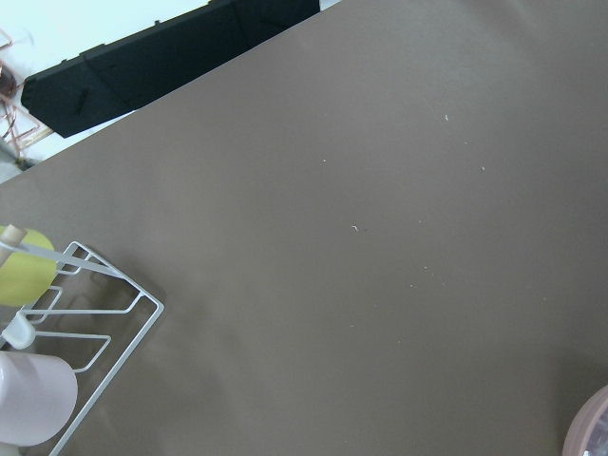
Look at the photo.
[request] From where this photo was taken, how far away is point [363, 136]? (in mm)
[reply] 507 mm.
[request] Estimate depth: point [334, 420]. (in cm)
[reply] 43.6 cm.
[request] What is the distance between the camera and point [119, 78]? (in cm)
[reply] 55.4 cm.
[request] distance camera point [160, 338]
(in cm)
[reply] 47.2 cm.
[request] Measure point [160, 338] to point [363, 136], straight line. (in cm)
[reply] 31.7 cm.
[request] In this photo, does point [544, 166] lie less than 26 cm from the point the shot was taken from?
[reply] No.
